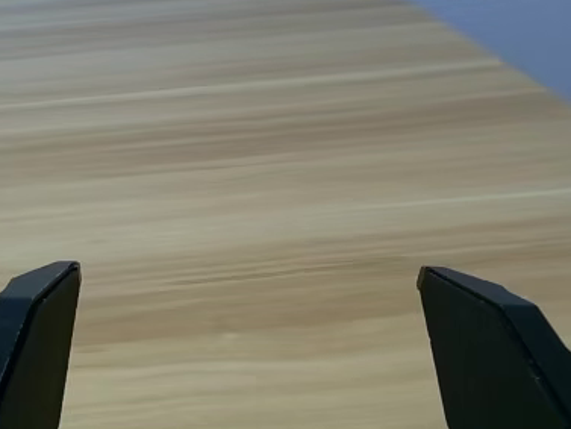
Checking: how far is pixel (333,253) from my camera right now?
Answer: 28.6 centimetres
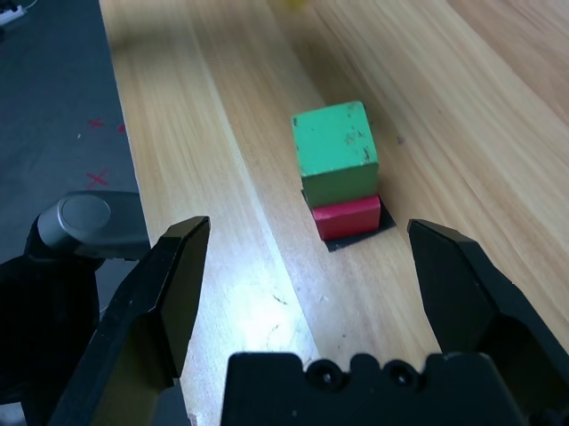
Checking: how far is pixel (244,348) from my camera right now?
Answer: 22.9 centimetres
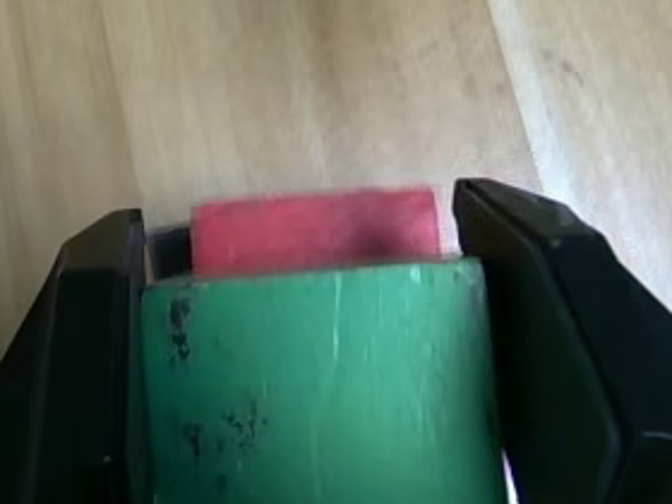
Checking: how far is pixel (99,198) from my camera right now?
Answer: 19.5 centimetres
